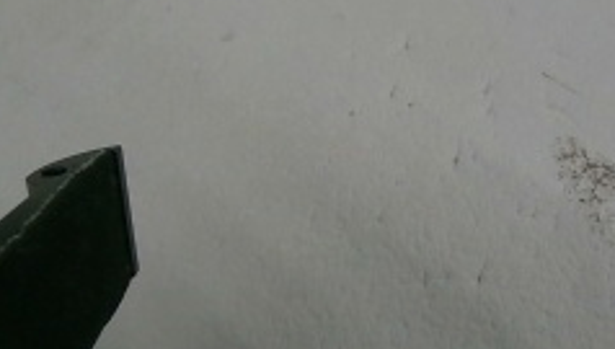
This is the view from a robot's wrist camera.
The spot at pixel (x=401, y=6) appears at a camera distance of 180 mm.
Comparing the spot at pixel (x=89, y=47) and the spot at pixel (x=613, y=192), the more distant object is the spot at pixel (x=89, y=47).
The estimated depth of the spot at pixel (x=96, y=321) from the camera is 86 mm.
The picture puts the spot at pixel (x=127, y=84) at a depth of 168 mm.
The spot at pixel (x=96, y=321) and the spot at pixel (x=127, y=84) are 98 mm apart.
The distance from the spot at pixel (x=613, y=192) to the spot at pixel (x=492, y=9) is 71 mm.
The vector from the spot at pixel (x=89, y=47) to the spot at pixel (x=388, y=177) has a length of 100 mm.
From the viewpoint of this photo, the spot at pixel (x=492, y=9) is 179 mm away.
